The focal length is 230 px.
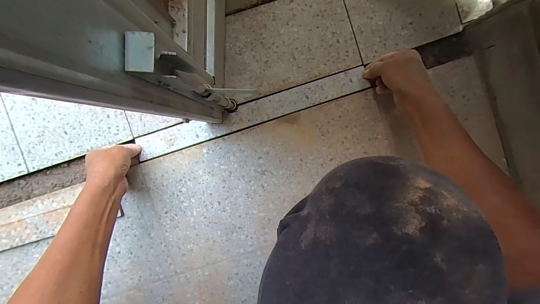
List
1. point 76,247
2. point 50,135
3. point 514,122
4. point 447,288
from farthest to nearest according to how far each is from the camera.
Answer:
point 50,135
point 514,122
point 76,247
point 447,288

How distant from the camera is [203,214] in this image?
0.488 m

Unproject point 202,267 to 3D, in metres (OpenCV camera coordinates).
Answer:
(-0.141, 0.241, 0.492)

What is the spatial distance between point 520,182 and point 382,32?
400 millimetres

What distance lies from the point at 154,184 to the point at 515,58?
0.703 meters

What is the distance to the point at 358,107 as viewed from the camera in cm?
47.6

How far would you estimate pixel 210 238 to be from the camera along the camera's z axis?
49.0cm

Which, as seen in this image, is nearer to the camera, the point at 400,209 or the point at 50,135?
the point at 400,209

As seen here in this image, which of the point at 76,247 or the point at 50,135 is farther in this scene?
the point at 50,135

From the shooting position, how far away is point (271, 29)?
0.484m

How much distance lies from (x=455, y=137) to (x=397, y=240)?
11.71 inches

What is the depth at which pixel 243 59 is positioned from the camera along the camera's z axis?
48.7cm

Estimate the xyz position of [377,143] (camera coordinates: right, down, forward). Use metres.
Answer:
(0.220, -0.017, 0.481)

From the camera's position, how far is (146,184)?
0.486 metres

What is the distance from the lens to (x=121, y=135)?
0.495 metres

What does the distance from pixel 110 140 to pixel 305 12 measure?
48.7cm

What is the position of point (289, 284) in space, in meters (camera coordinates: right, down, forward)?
(0.013, 0.085, 0.151)

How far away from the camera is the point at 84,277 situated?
0.279 meters

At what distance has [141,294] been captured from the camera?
0.495m

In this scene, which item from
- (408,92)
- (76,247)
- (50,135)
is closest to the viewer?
(76,247)

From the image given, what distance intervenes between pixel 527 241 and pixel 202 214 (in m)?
0.480

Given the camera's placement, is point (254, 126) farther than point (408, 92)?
Yes

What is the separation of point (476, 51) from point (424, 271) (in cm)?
55.8
